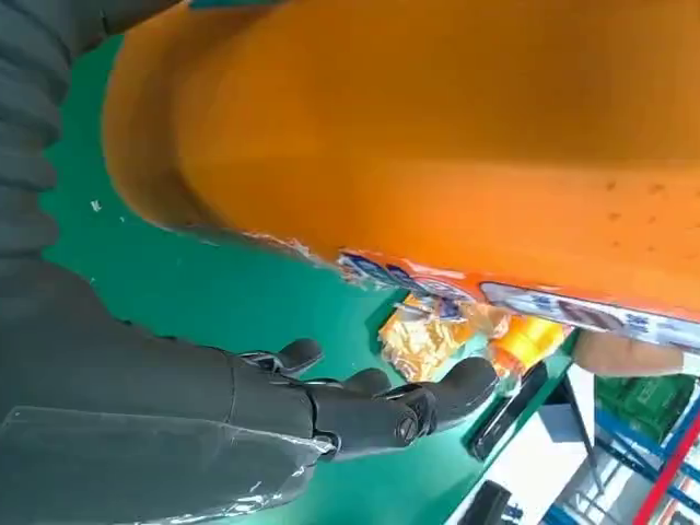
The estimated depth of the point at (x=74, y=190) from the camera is 9.1 inches.
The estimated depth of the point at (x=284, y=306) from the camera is 13.3 inches.
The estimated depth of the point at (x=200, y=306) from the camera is 11.6 inches.
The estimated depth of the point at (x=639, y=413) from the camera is 85.6 inches.
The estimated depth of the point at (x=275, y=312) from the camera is 13.2 inches.
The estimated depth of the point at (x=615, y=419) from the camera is 87.7 inches.
